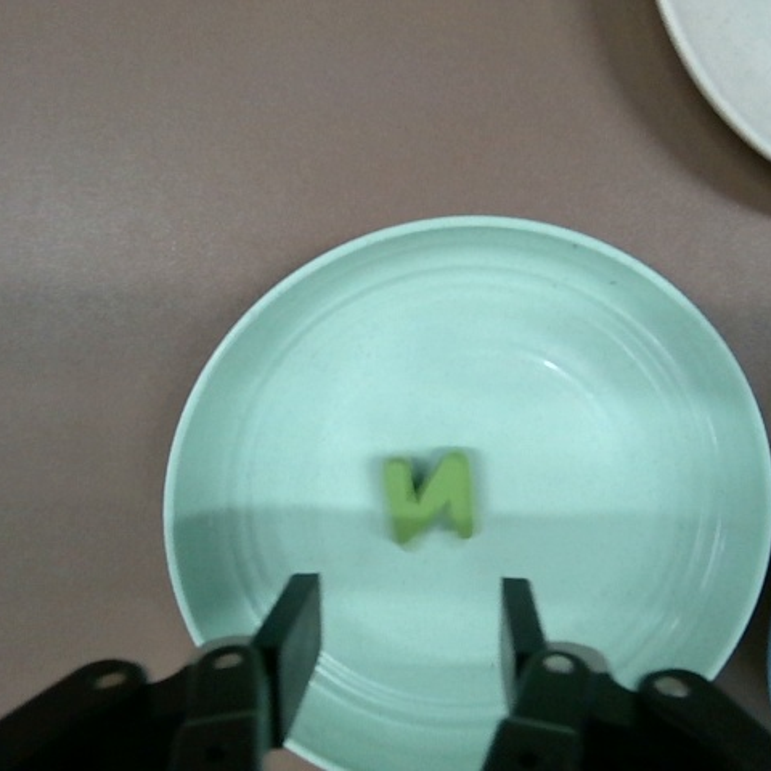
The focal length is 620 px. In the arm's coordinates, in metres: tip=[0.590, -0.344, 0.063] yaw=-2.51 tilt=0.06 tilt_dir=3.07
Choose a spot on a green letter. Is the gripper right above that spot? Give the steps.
Green letter: at (431, 495)
Spot straight below the gripper: (411, 542)
Offset right in the image ≈ 0.007 m
Offset up in the image ≈ 0.021 m
Image right, in the arm's axes = (cos(yaw), sin(yaw)) = (cos(-2.51), sin(-2.51)) = (-0.807, -0.590)
Image up, in the arm's axes = (-sin(yaw), cos(yaw)) = (0.590, -0.807)
Move = offset right × image right + offset up × image up = 0.007 × (-0.807, -0.590) + 0.021 × (0.590, -0.807) = (0.007, -0.021) m
New position = tip + move = (0.590, -0.344) + (0.007, -0.021) = (0.597, -0.365) m
Distance to move = √(0.007² + (-0.021)²) = 0.022 m
Lined up (within 0.02 m)? 0.022 ≥ 0.02, so no
